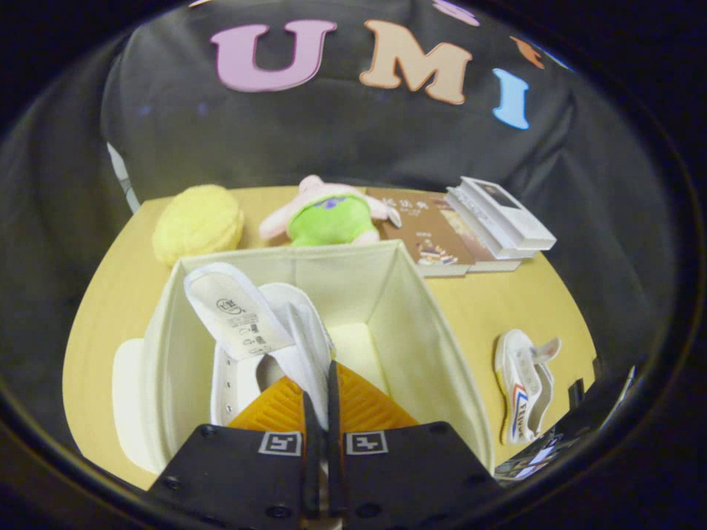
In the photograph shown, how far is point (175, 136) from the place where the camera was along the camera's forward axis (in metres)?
0.441

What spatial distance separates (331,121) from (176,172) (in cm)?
48.8

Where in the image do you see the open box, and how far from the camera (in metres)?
(438, 346), 0.166 metres

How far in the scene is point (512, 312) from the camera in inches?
15.95

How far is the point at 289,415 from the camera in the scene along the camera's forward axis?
0.083m

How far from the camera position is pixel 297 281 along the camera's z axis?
8.53 inches

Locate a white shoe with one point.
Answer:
(261, 332)

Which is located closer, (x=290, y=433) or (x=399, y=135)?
(x=290, y=433)

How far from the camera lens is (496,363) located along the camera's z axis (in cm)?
31.1

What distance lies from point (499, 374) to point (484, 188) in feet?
1.778

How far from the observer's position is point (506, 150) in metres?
0.676

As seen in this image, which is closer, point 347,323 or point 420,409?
point 420,409

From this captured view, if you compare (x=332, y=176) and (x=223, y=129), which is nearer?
(x=223, y=129)

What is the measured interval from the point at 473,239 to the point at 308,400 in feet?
1.676

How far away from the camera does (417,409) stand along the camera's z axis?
0.182m

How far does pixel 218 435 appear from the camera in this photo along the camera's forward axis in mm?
53

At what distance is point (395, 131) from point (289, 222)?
0.514m

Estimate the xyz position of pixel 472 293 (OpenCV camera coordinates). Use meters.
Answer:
(0.230, 0.059, 0.422)

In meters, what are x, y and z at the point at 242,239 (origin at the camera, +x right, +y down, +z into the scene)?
(-0.210, -0.058, 0.424)
